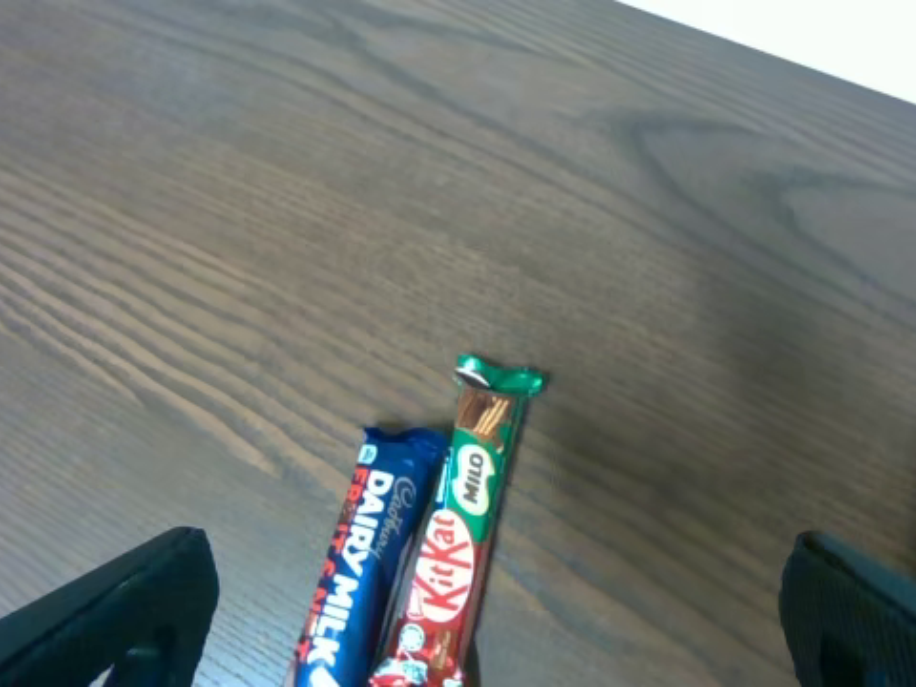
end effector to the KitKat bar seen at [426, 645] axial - 3.4 inches.
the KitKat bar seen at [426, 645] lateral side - Left.
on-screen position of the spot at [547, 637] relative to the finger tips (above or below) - Below.
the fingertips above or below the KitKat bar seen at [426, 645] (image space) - Above.
